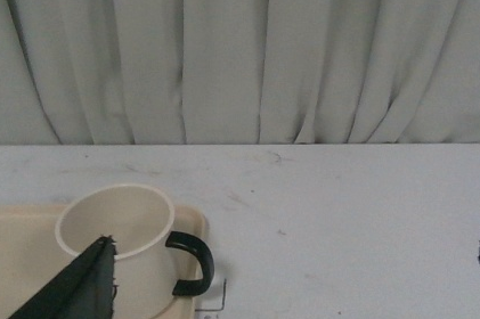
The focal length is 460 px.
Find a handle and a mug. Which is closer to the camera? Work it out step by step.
Handle: pixel (181, 240), depth ≈ 36.4 cm
Mug: pixel (129, 212), depth ≈ 42.3 cm
Depths: 36.4 < 42.3
Answer: handle
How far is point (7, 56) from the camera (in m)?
0.546
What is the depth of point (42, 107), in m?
0.605
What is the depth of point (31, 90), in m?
0.583
